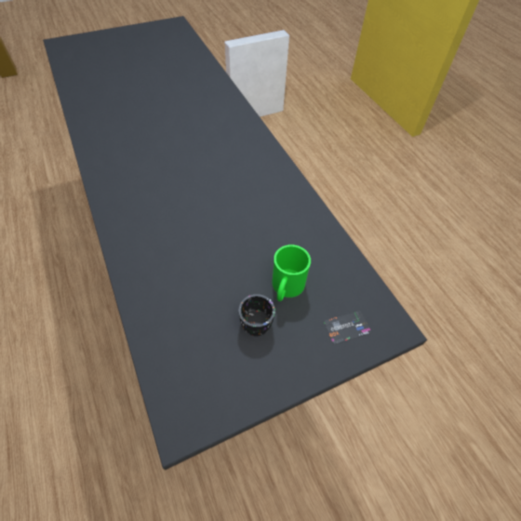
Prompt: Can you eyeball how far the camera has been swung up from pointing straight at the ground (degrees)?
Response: 35

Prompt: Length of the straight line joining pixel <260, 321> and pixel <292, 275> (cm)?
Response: 12

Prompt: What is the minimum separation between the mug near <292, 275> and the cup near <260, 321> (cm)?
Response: 2

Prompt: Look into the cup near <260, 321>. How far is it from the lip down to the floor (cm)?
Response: 5

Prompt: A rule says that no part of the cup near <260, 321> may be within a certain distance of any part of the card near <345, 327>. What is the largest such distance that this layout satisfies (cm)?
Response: 11

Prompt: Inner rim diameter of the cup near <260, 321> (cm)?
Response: 6

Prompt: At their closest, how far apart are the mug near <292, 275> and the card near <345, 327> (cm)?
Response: 8

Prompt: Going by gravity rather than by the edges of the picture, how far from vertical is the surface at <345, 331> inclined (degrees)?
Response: 90

